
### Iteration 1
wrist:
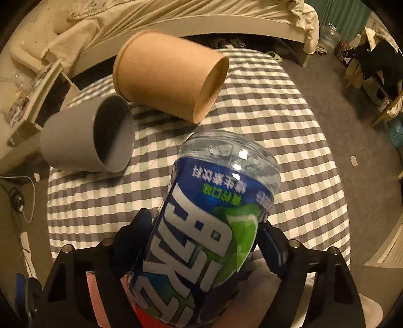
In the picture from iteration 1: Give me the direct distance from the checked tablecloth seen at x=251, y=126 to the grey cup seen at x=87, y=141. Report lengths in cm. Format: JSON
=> {"value_cm": 15.2}

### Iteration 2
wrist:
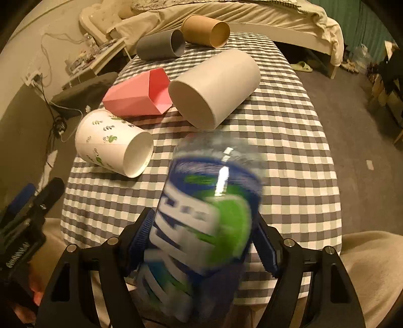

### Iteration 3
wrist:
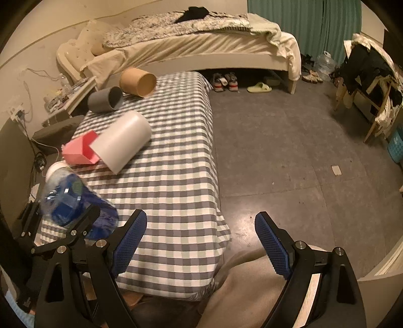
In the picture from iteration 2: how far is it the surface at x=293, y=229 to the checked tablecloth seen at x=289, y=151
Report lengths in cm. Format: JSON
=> {"value_cm": 8.4}
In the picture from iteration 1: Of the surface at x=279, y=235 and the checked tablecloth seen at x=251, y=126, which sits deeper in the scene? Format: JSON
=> {"value": "checked tablecloth seen at x=251, y=126"}
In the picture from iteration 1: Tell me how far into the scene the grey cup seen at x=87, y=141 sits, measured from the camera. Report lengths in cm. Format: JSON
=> {"value_cm": 8.9}
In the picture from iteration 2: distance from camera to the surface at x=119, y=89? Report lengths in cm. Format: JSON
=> {"value_cm": 17.0}
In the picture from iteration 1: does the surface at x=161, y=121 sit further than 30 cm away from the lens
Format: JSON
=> {"value": false}
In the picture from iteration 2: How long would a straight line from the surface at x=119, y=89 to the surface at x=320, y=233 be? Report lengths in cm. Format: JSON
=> {"value_cm": 29.7}
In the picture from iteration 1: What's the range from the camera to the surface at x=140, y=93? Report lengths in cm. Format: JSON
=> {"value_cm": 11.7}
